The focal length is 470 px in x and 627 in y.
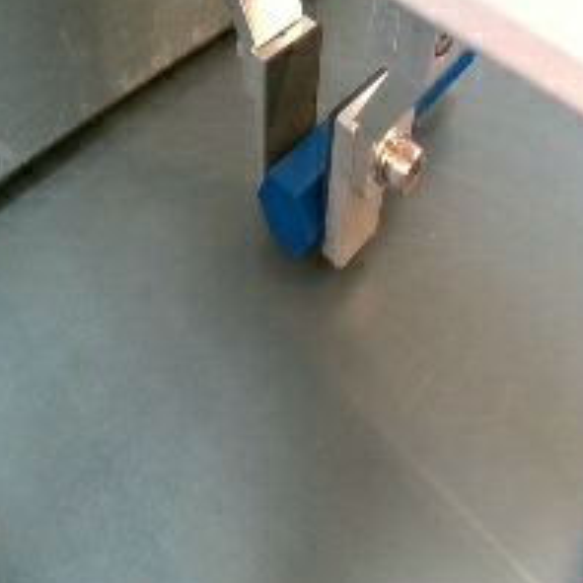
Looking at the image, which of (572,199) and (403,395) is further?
(572,199)

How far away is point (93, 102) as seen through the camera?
17.8cm

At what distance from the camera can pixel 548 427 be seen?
12.6 cm

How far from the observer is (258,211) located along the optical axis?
165mm

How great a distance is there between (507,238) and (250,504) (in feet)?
0.35

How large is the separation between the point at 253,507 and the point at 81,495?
0.04 m

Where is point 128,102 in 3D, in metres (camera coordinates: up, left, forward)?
(0.061, 0.070, 0.197)

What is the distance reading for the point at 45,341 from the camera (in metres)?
0.14

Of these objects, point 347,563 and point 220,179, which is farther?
point 220,179

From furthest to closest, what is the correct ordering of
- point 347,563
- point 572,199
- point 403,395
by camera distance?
point 572,199 > point 403,395 > point 347,563

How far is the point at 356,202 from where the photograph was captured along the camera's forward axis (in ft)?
0.46

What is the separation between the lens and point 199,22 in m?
0.20

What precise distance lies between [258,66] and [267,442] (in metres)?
0.08

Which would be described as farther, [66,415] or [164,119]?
[164,119]

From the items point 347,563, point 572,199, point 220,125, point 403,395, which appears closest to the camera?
point 347,563

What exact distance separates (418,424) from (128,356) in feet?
0.28

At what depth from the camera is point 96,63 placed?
0.18 metres

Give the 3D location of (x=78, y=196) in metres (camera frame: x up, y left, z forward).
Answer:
(0.026, 0.079, 0.170)

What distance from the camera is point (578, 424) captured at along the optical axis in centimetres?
12.7

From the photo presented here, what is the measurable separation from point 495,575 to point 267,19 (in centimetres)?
12.7

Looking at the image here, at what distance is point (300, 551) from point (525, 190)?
0.411ft

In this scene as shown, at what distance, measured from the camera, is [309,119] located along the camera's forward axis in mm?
158

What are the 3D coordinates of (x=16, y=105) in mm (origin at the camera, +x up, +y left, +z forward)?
(51, 99, 164)
